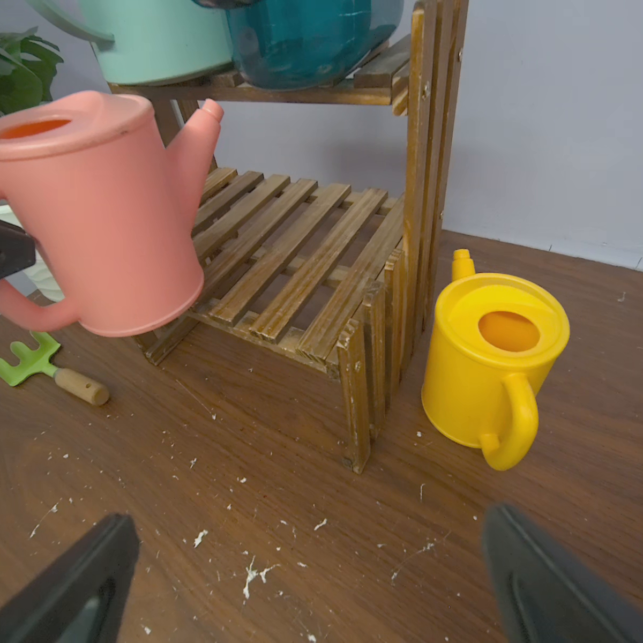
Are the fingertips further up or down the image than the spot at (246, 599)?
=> up
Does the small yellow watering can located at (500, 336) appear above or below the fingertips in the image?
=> above
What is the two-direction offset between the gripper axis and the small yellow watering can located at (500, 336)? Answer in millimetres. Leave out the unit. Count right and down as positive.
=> [160, 49]
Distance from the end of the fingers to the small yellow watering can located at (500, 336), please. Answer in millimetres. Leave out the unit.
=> 255
